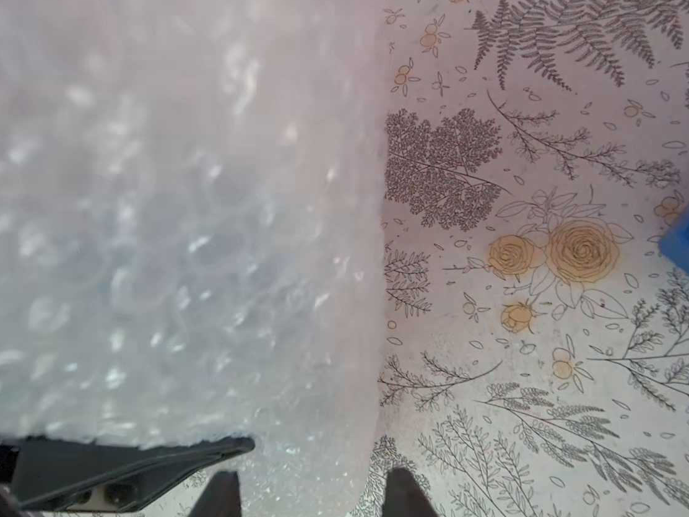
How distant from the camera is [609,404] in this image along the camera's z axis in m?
0.263

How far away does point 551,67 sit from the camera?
32.0cm

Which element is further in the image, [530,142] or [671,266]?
[530,142]

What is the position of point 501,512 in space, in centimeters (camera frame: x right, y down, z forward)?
(9.6, 14.8, 26.8)

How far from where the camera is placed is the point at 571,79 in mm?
313

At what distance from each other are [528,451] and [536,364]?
1.99 inches

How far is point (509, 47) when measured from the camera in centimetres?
33.5

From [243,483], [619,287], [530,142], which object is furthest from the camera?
[530,142]

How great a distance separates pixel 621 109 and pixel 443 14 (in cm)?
15.6

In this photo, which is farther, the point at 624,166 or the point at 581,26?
the point at 581,26

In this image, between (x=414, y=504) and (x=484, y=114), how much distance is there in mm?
304

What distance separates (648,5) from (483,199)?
162 millimetres

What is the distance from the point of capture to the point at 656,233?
0.903ft

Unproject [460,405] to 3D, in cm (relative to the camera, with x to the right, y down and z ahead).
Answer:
(7.7, 9.3, 29.0)

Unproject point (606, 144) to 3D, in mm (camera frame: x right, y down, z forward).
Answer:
(173, -71, 296)

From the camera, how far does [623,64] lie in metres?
0.304

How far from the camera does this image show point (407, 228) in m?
0.331

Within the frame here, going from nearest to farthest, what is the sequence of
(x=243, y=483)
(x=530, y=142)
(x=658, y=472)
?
(x=243, y=483) → (x=658, y=472) → (x=530, y=142)

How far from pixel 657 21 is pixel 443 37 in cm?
14.2

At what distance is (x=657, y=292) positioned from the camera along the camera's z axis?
0.268 m

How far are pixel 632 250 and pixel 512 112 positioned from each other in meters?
0.120

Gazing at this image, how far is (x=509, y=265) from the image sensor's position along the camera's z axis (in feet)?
0.982

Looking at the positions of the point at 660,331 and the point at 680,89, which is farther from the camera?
the point at 680,89
